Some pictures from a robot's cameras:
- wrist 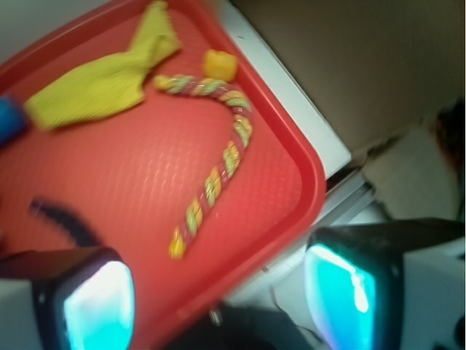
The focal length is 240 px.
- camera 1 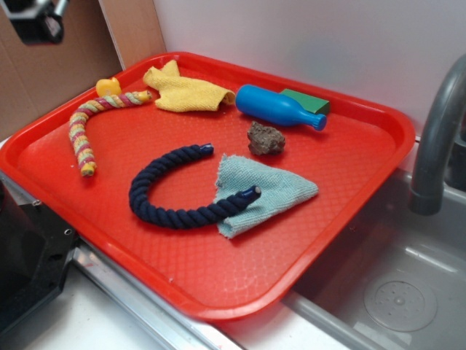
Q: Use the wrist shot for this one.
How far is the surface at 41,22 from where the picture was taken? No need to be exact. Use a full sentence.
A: The estimated depth of the surface at 41,22 from the camera is 227mm.
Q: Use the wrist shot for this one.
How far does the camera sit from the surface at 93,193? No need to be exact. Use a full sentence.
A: Relative to the camera, the surface at 93,193 sits at a depth of 218mm.
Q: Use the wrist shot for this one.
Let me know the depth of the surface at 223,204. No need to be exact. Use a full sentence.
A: The photo places the surface at 223,204 at a depth of 227mm.
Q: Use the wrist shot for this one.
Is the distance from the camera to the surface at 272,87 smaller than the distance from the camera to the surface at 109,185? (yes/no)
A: no
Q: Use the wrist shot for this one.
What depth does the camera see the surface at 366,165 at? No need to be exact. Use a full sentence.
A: Looking through the camera, the surface at 366,165 is about 243mm away.
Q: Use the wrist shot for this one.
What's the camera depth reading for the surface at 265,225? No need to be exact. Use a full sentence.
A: The camera sees the surface at 265,225 at a depth of 227mm.
